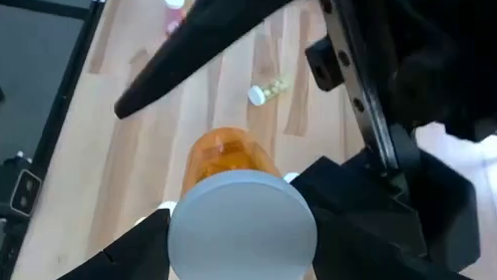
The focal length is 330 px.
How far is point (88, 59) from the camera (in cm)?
44.7
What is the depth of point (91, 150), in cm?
40.2
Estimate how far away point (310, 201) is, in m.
0.145
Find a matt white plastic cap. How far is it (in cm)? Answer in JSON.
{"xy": [241, 243], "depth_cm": 9.4}
